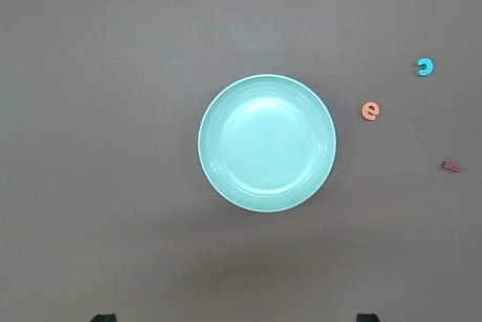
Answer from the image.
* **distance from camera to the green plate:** 0.59 metres
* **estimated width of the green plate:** 0.20 metres
